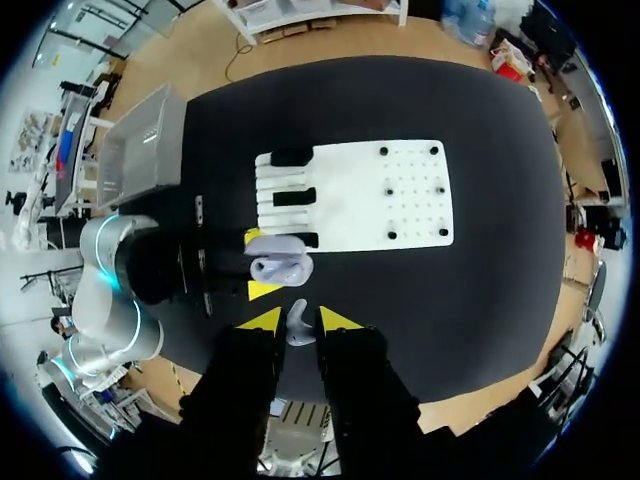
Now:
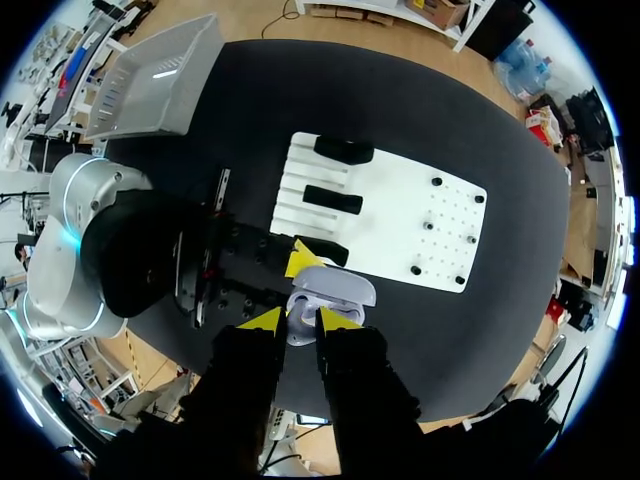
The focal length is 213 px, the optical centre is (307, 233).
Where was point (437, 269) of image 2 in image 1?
[415, 228]
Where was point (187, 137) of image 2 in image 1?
[181, 186]
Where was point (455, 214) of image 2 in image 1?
[414, 173]
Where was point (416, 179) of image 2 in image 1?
[364, 156]
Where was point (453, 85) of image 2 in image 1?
[379, 61]
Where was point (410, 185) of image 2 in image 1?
[360, 163]
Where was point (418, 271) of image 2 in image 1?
[394, 235]
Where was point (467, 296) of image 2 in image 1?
[459, 246]
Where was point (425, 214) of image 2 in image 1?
[384, 183]
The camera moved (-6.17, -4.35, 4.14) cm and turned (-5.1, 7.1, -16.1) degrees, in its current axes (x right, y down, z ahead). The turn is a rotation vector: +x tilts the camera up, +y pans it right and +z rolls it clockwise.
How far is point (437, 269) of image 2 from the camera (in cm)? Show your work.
In image 1: (415, 228)
Lens distortion: too large to triangulate
Depth ~ 24.9 cm
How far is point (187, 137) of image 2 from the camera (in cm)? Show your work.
In image 1: (181, 186)
Lens distortion: too large to triangulate
Depth ~ 28.2 cm
